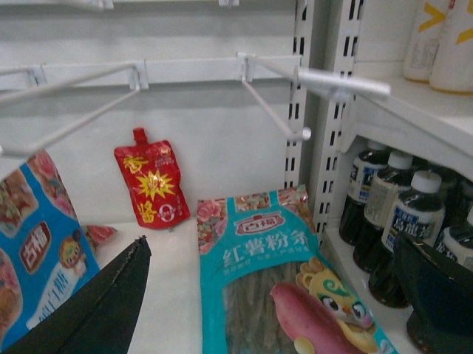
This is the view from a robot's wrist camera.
Lengthwise, the red pouch comes in at around 18cm.
Width-wise, the red pouch comes in at 9cm.
Of the red pouch and the teal noodle packet, the more distant from the viewpoint is the red pouch.
The red pouch and the teal noodle packet sit about 26cm from each other.
